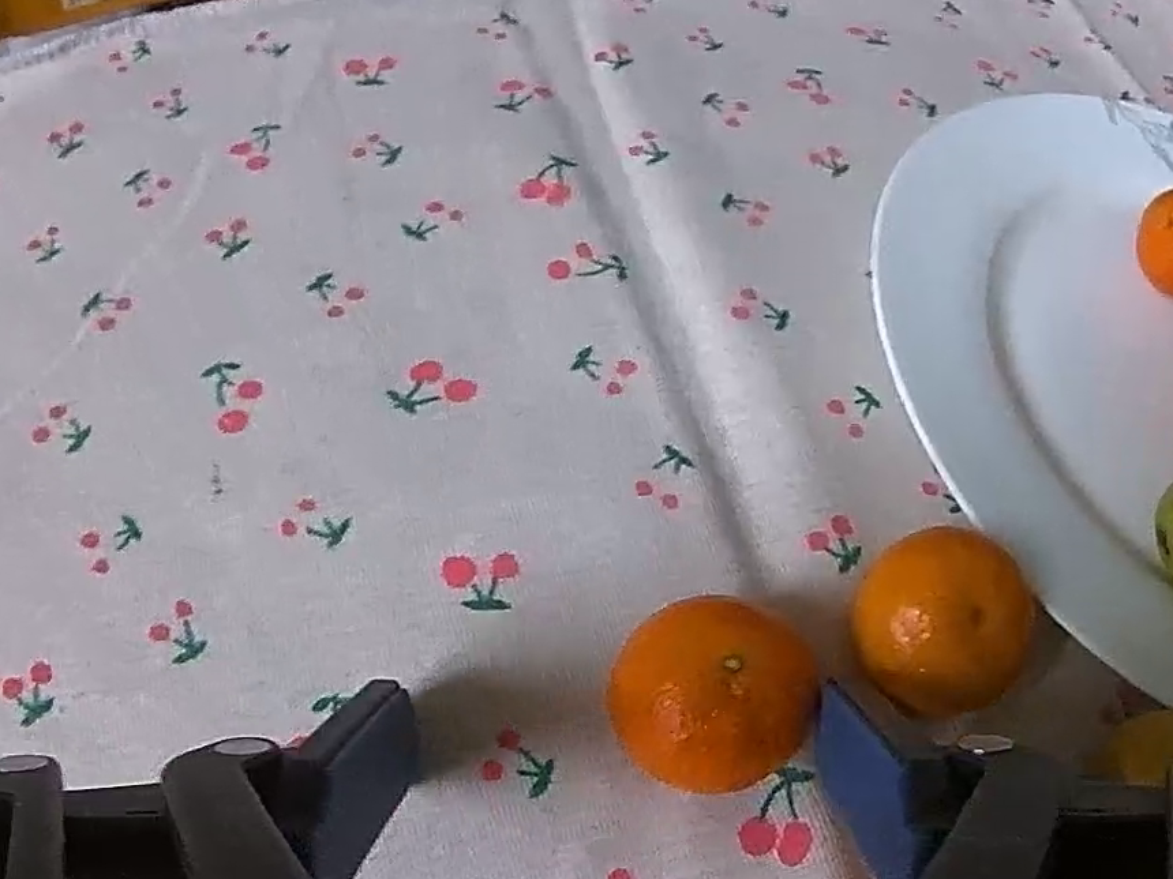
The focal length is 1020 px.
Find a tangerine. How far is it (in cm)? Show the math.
Position in the image: (712, 692)
Edges: (679, 791), (743, 601)
Apparent span = √((743 - 679)² + (791 - 601)²) = 200 px
Actual span ≈ 3.1 cm
Distance from the camera = focal length × actual span / apparent span = 1020 × 3.1 / 200 = 15.8 cm
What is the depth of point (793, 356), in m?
0.21
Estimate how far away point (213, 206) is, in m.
0.22
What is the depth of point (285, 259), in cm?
21.8
